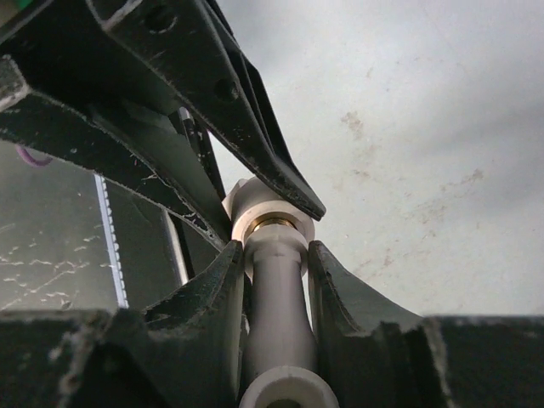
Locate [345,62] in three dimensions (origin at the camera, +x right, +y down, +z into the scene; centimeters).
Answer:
(9.0, -17.2, 44.3)

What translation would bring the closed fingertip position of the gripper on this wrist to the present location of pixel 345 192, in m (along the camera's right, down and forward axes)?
(0.079, -0.031, 0.251)

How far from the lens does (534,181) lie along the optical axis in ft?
1.24

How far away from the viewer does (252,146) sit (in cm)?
13.2

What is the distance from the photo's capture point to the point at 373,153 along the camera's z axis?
408 millimetres

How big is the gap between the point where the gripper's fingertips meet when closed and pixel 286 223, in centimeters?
1.2

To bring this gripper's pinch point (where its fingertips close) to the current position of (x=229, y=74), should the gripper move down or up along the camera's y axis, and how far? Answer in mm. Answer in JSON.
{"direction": "up", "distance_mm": 57}

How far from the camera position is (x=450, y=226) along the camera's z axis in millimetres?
377

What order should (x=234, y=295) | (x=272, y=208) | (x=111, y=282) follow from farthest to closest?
(x=111, y=282)
(x=272, y=208)
(x=234, y=295)

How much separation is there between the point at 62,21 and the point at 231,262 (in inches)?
3.11

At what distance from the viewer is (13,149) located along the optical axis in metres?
0.46

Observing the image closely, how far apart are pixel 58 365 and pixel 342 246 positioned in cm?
36.7

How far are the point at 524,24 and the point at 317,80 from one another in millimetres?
255

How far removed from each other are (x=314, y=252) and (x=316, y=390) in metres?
0.05

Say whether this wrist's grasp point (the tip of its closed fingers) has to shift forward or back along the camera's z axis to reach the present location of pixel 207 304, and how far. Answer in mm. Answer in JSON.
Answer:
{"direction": "back", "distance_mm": 65}

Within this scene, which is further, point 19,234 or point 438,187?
point 19,234

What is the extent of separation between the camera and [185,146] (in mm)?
153

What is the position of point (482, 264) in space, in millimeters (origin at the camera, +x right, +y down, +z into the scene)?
(213, 61, 364)

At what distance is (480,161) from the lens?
391mm

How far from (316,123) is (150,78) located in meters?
0.32

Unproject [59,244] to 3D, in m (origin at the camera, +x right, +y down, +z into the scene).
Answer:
(-0.243, 0.046, 0.420)

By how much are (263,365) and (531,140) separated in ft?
1.41

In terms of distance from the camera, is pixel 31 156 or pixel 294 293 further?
pixel 31 156

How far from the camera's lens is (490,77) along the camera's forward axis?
16.34 inches

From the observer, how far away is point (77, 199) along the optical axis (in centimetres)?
43.3

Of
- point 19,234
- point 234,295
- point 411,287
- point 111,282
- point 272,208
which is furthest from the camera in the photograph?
point 19,234
